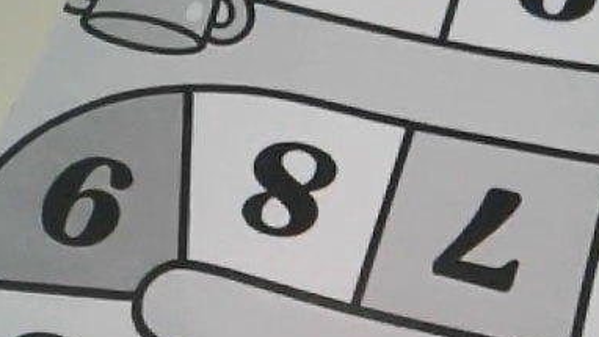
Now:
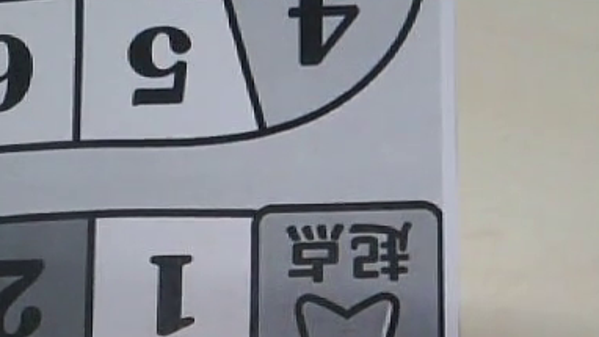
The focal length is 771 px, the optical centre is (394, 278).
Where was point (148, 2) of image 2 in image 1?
out of view
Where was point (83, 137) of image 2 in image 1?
out of view
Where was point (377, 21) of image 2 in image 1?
out of view
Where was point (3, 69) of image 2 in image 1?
out of view
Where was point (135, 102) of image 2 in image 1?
out of view
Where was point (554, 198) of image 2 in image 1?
out of view
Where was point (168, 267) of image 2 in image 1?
out of view
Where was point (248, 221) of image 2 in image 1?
out of view
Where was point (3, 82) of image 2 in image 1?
out of view
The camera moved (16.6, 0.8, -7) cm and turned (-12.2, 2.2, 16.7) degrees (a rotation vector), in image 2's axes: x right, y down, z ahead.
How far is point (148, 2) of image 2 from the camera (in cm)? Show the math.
Same point in image 1: out of view, so can't triangulate
Estimated depth ≈ 22.6 cm
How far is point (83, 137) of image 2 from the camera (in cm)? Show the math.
Same point in image 1: out of view, so can't triangulate
Estimated depth ≈ 22.4 cm
